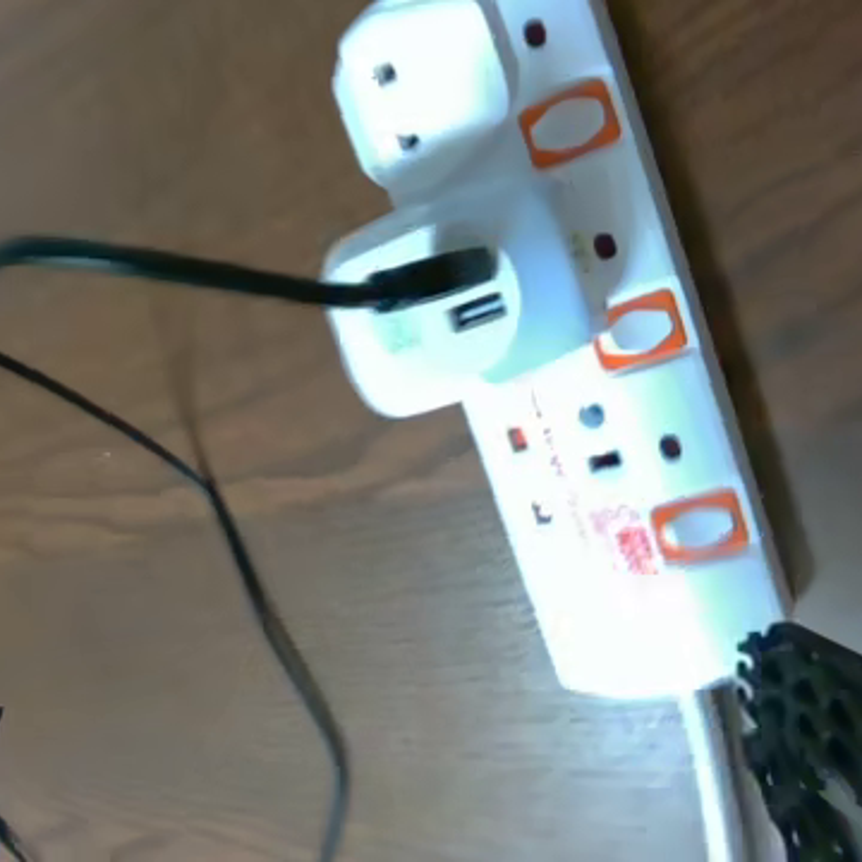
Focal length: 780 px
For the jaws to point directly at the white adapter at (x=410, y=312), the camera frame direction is up.
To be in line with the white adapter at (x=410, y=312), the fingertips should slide 1.9 cm to the right.
